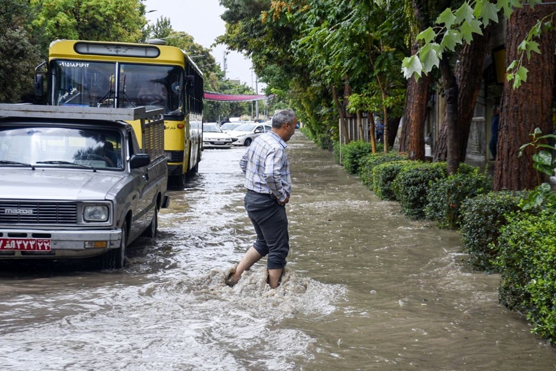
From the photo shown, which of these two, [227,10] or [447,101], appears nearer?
[447,101]

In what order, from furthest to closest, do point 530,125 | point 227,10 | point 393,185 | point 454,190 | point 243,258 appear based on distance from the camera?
point 227,10, point 393,185, point 454,190, point 530,125, point 243,258

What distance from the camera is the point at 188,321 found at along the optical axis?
21.8ft

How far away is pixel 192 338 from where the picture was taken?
612 centimetres

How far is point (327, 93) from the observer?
35.1 metres

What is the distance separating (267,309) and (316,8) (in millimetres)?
13557

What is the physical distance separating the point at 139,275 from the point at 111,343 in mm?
2756

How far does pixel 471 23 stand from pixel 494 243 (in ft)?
13.5

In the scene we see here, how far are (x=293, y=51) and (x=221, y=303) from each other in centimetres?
2203

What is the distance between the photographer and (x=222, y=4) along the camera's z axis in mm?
37438

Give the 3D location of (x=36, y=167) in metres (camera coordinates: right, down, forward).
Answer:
(-2.81, -0.21, 9.04)

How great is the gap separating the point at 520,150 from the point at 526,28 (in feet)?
5.92

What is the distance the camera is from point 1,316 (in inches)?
267

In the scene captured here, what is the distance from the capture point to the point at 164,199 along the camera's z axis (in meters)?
12.2

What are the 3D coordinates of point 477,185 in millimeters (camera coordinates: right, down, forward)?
(2895, 3, 11289)

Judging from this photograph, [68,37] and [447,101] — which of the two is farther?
[68,37]

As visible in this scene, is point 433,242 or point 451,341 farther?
point 433,242

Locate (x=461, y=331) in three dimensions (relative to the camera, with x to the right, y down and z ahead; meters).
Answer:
(1.51, 1.20, 6.39)

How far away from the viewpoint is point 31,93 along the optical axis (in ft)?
136

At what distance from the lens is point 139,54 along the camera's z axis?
55.7 ft

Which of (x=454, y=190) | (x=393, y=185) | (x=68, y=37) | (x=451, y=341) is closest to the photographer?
(x=451, y=341)

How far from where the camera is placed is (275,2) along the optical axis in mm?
25875

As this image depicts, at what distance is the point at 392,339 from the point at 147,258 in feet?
14.8
